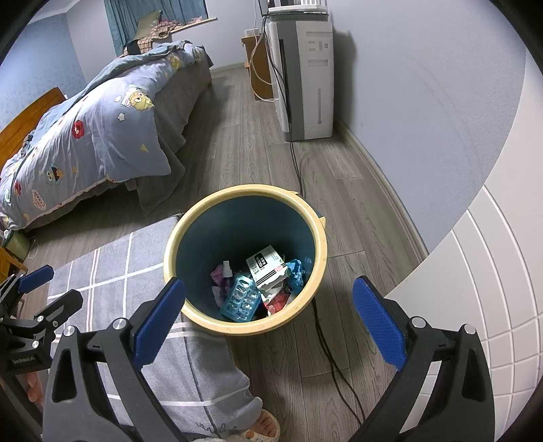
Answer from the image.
Q1. What depth does the camera see the surface at column 192, row 284 at?
(A) 24.1 centimetres
(B) 76.8 centimetres
(C) 35.5 centimetres
(D) 52.2 centimetres
A1. C

Q2. From the camera, how far is the surface at column 380, row 61?
(A) 41.3 centimetres
(B) 71.6 centimetres
A2. A

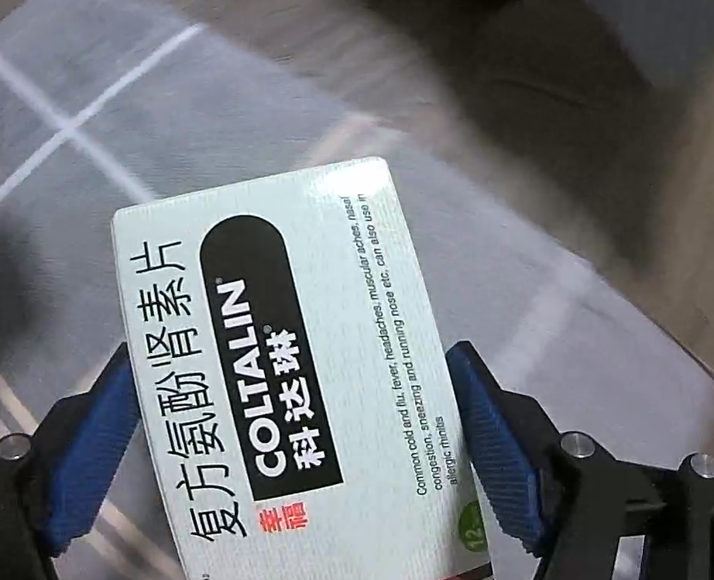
Q3. What depth does the camera see the surface at column 246, row 467 at?
(A) 2.8 centimetres
(B) 5.2 centimetres
(C) 1.6 centimetres
(D) 9.4 centimetres
A3. D

Q4. From the camera, how far is the surface at column 445, row 471?
(A) 17.5 centimetres
(B) 5.7 centimetres
(C) 10.0 centimetres
(D) 30.8 centimetres
A4. C

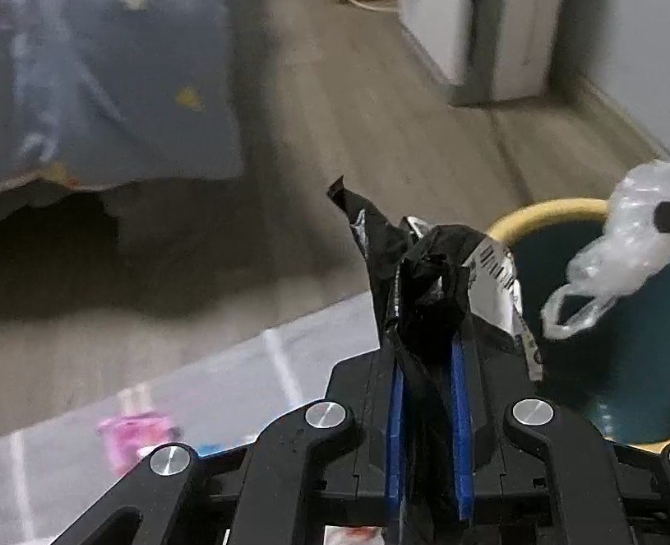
Q5. What depth does the camera see the surface at column 361, row 344 at?
(A) 39.6 centimetres
(B) 82.8 centimetres
A5. A

Q6. From the camera, how far is the surface at column 256, row 288?
(A) 73.5 centimetres
(B) 156.9 centimetres
A6. A

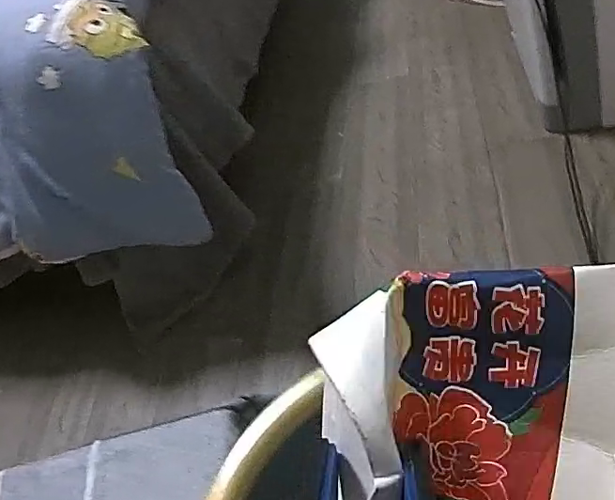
Q7. What depth does the camera see the surface at column 466, row 5 at?
(A) 129.3 centimetres
(B) 90.5 centimetres
A7. A

Q8. From the camera, how far is the surface at column 33, row 298?
(A) 362.2 centimetres
(B) 194.6 centimetres
(C) 104.5 centimetres
A8. C

